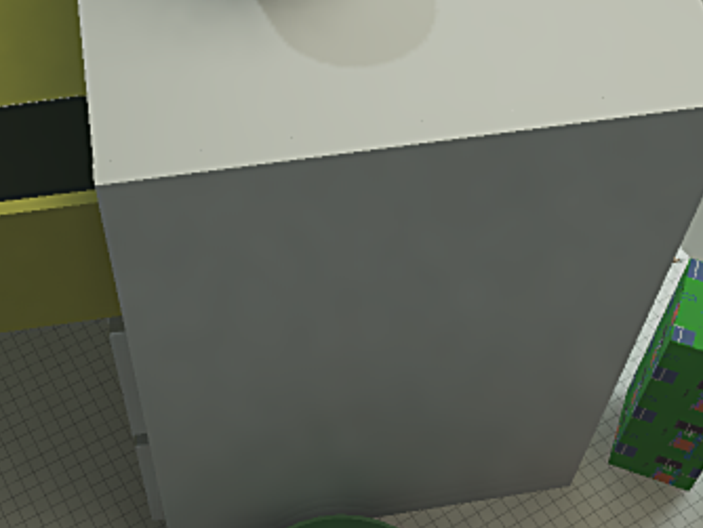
Point column 329, row 154 or point column 438, row 482, which one's closer? point column 329, row 154
depth from camera for point column 137, row 497 94.0 centimetres
Do you think point column 666, row 394 or point column 360, row 171 is closer to the camera? point column 360, row 171
